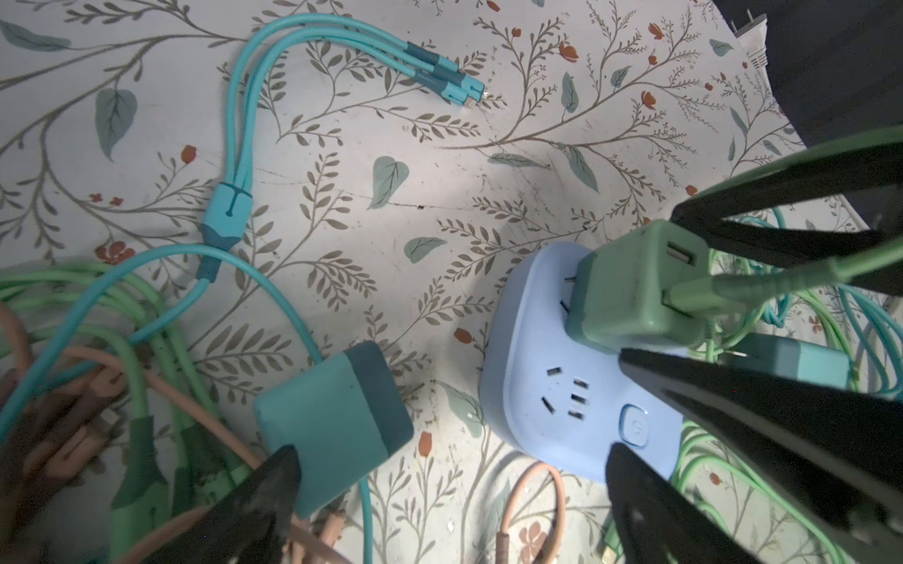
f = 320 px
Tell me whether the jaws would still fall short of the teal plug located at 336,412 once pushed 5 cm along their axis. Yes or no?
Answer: No
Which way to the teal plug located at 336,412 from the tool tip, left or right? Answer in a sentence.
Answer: The side of the gripper that the teal plug located at 336,412 is on is the left.
